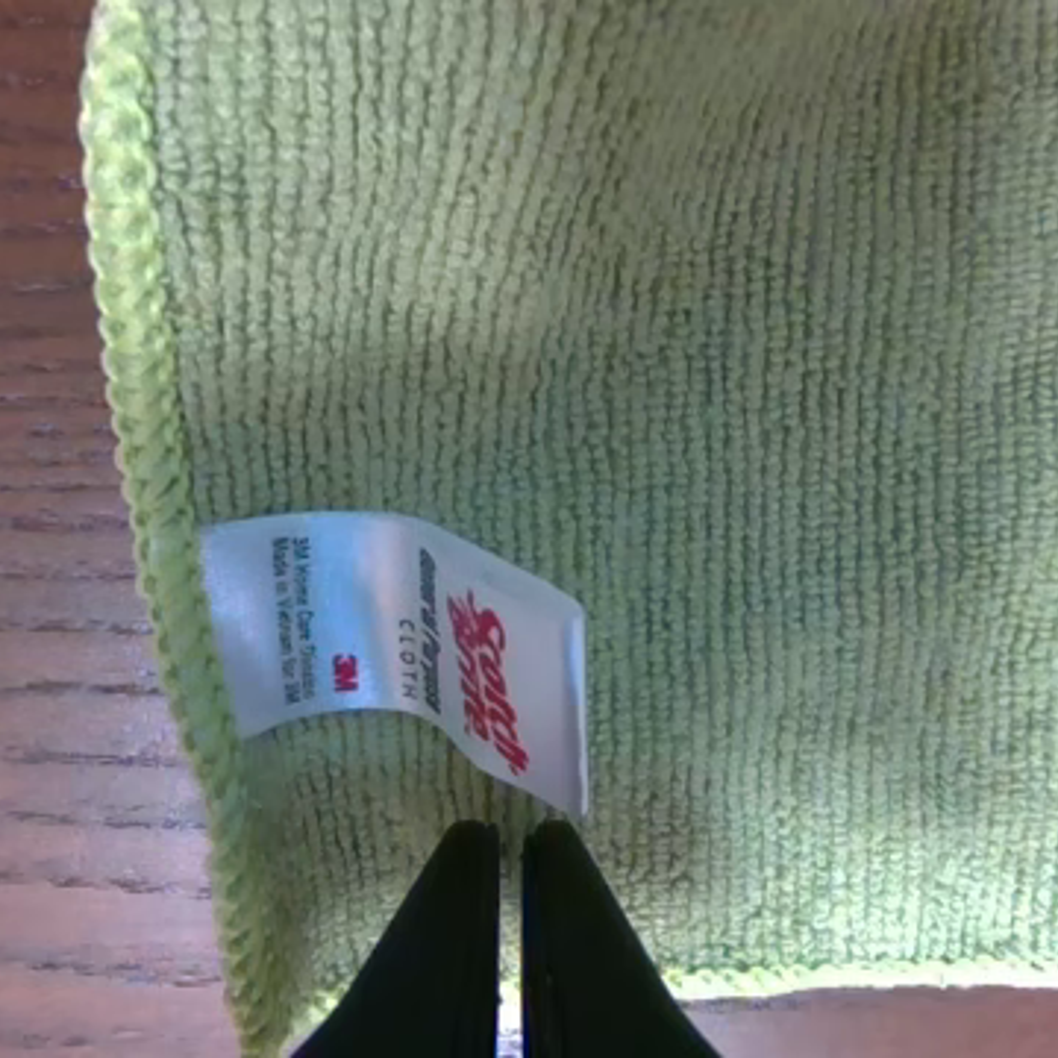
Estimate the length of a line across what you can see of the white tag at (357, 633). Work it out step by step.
True size ≈ 3.7 cm
Endpoints: (206, 597), (584, 688)
Apparent size = √((584 − 206)² + (688 − 597)²) = 389 px
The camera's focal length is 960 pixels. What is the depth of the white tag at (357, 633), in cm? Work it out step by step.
Depth = focal length × true size / apparent size = 960 × 3.7 / 389 = 9.1 cm
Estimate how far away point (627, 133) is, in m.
0.084
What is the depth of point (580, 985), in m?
0.062
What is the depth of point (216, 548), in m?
0.091
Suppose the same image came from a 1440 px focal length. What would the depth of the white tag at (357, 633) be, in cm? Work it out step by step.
Depth = focal length × true size / apparent size = 1440 × 3.7 / 389 = 13.7 cm
